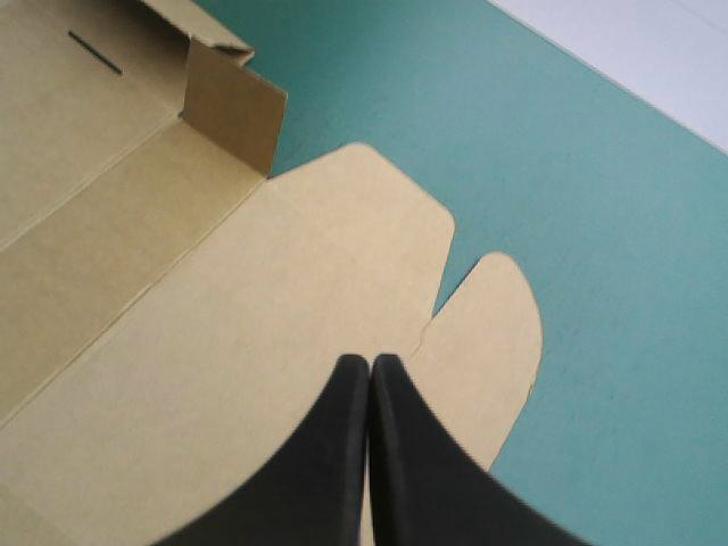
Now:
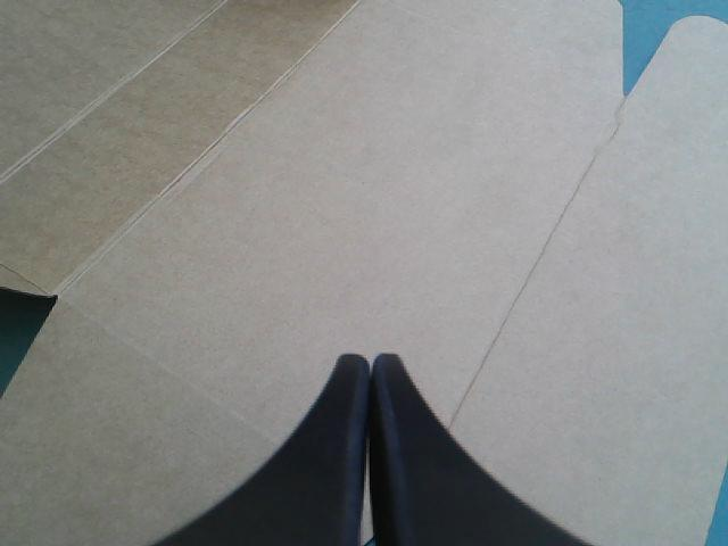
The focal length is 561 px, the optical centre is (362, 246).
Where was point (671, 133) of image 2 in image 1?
[452, 359]
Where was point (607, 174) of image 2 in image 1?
hidden
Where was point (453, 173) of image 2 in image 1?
[298, 374]
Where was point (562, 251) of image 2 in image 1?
hidden
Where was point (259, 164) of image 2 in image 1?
[150, 345]
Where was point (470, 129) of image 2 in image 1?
[319, 333]
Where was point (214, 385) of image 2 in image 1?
out of view
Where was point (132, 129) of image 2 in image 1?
[41, 290]
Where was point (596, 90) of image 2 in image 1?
[414, 310]
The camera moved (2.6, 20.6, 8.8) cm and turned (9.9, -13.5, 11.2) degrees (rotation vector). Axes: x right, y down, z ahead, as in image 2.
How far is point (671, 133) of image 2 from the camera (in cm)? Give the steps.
In image 1: (452, 359)
Lens distortion: small
With the camera's turn undone = (452, 359) rotated by (-9.9, 13.5, -11.2) degrees = (638, 441)
Disparity in y = 441 - 133 = 308 px
Pixels from centre = 441 - 246 = 195 px
Depth = (focal length × move down - pixels from centre × move ahead) / disparity = (561 × 20.6 - 195 × 8.8) / 308 = (11556.6 - 1716) / 308 = 9840.6 / 308 = 32.0 cm
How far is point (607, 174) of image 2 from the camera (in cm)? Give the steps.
In image 1: hidden, so can't triangulate
Depth ≈ 30.7 cm
